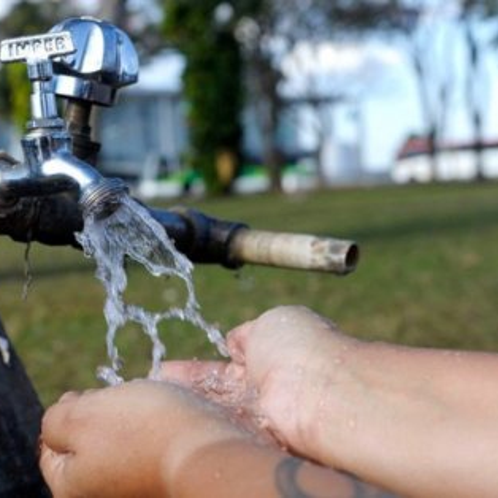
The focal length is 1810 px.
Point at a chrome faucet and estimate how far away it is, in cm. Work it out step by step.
Location: (45, 140)
Opposite edges: (32, 37), (51, 192)
Apparent span = √((51 - 32)² + (192 - 37)²) = 156 px
Real span ≈ 8.8 cm
Depth = focal length · real span / apparent span = 1810 · 8.8 / 156 = 102.1 cm
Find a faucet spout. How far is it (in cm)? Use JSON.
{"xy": [43, 183], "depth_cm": 102.2}
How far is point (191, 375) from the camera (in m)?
1.148
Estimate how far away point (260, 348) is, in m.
1.119
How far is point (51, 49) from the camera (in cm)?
101.7
